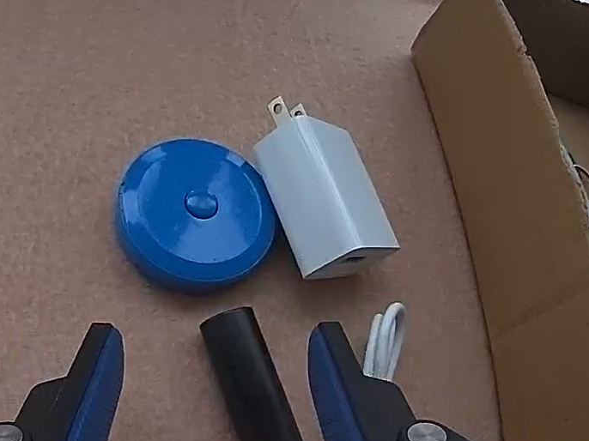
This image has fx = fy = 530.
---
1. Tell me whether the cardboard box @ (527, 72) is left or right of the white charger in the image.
Right.
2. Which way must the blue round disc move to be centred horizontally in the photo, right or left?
Right.
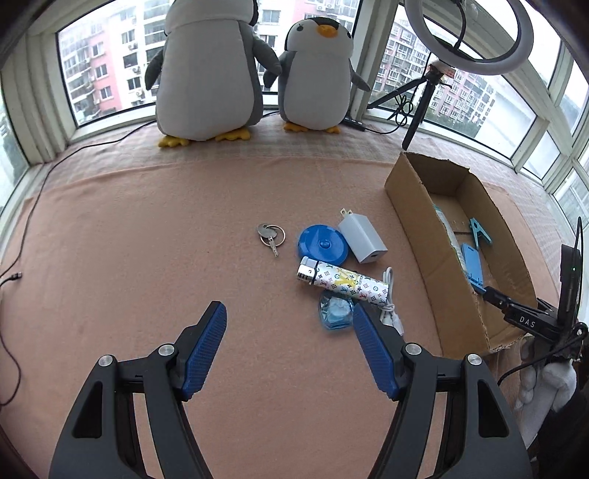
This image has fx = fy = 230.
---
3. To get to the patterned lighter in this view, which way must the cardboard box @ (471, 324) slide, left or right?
Left.
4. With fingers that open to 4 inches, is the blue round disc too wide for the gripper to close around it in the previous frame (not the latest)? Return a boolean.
False
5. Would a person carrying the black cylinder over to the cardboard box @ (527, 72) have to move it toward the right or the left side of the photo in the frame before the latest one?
Right.
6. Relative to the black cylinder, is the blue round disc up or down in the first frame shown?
Up.
